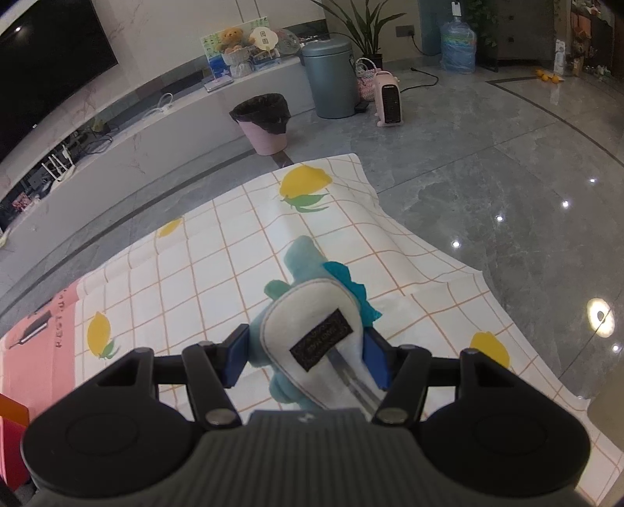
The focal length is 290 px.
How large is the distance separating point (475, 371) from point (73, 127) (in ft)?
6.460

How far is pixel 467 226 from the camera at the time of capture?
787 mm

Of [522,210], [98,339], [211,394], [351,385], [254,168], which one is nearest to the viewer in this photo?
[211,394]

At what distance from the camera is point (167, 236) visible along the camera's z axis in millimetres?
381

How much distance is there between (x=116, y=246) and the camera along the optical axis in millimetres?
1135

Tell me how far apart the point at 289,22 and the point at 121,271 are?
1.707 meters

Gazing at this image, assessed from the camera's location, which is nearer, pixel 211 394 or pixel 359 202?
pixel 211 394

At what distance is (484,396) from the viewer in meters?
0.057

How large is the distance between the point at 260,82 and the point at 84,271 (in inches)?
50.81

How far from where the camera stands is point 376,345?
0.109m

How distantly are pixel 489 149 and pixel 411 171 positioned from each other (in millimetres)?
409

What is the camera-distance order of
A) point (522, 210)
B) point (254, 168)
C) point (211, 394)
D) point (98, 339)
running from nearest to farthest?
point (211, 394)
point (98, 339)
point (522, 210)
point (254, 168)

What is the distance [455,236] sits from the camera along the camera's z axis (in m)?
0.775

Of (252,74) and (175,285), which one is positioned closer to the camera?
(175,285)

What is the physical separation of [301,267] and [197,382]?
0.267 ft

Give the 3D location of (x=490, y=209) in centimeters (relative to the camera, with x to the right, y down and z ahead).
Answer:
(59.2, -17.1, 80.4)

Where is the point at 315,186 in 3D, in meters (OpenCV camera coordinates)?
(0.011, -0.103, 0.387)

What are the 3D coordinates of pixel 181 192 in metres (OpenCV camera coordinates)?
(-0.595, -0.331, 1.259)

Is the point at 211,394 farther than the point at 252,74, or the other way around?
the point at 252,74

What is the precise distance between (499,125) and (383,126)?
0.612 meters

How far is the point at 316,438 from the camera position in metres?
0.049

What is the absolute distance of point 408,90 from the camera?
4.839 feet

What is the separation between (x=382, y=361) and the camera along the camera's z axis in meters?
0.101
